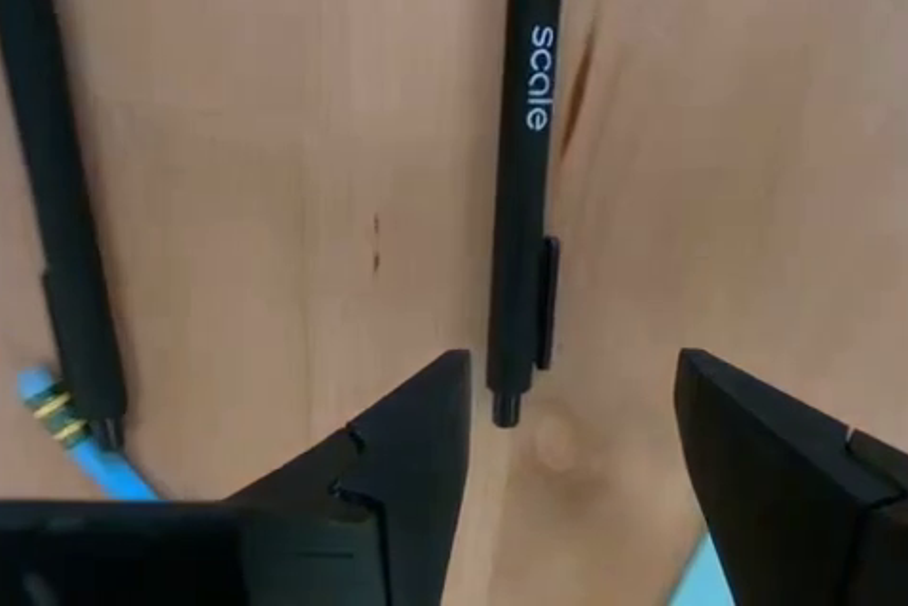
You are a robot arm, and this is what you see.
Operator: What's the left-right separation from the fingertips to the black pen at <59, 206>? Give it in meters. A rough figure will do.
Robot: 0.10 m to the left or so.
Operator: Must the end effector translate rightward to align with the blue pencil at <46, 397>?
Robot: no
